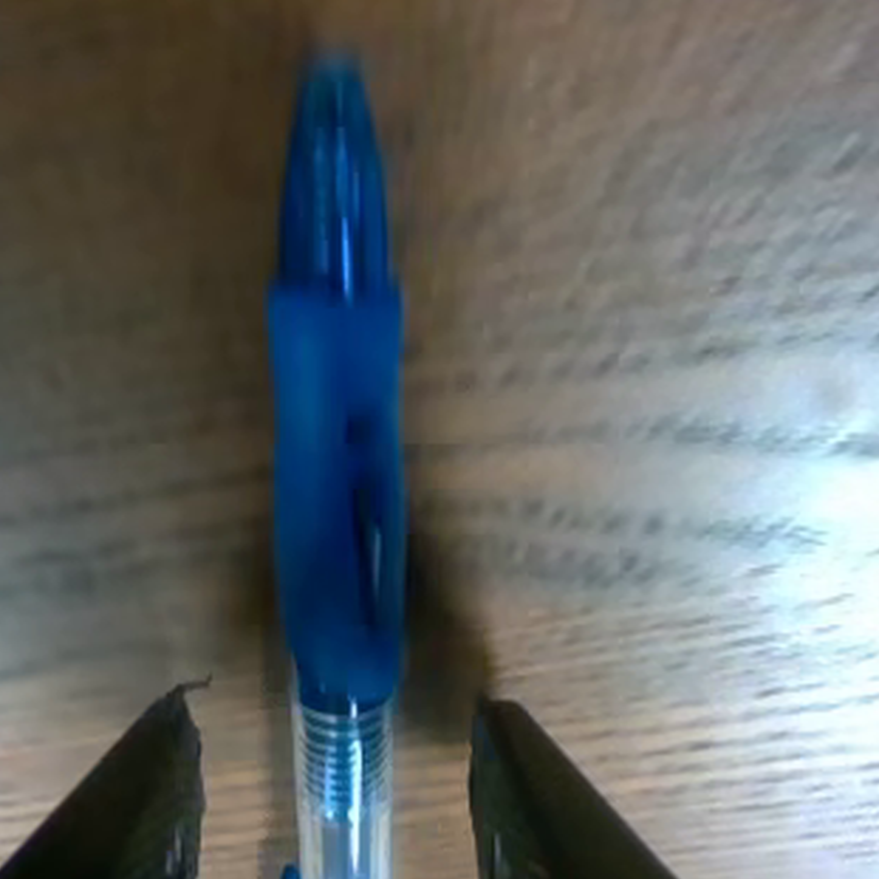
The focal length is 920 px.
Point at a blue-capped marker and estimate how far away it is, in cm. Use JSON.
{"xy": [332, 301], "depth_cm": 7.1}
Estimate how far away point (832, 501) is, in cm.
8.6
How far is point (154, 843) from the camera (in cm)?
7.3
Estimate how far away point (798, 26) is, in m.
0.069
